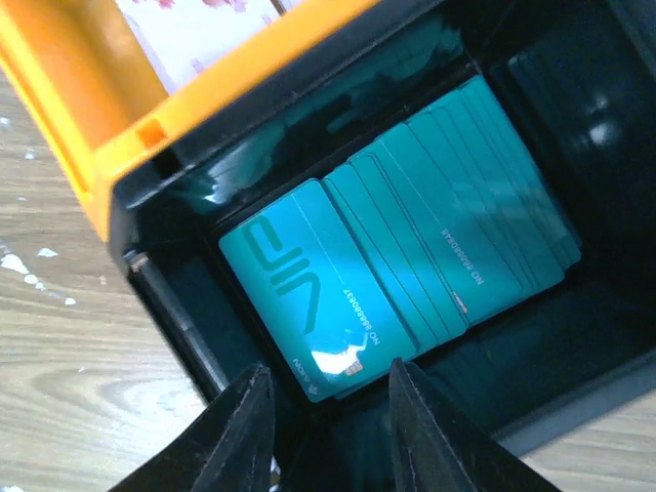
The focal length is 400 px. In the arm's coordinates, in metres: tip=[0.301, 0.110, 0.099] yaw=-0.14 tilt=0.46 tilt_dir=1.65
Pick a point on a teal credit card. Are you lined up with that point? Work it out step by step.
Teal credit card: at (303, 274)
Going straight down, the gripper lands at: (350, 322)
Error right in the picture ≈ -0.020 m
Error up in the picture ≈ 0.020 m
Picture right, in the arm's axes = (cos(yaw), sin(yaw)) = (cos(-0.14), sin(-0.14)) = (0.990, -0.140)
Picture up, in the arm's axes = (-sin(yaw), cos(yaw)) = (0.140, 0.990)
Move = error right · picture right + error up · picture up = -0.020 · (0.990, -0.140) + 0.020 · (0.140, 0.990) = (-0.017, 0.023) m
Goal = tip + move = (0.301, 0.110) + (-0.017, 0.023) = (0.284, 0.133) m
Distance to move = √((-0.017)² + 0.023²) = 0.029 m
Lined up (within 0.02 m)? 0.029 ≥ 0.02, so no
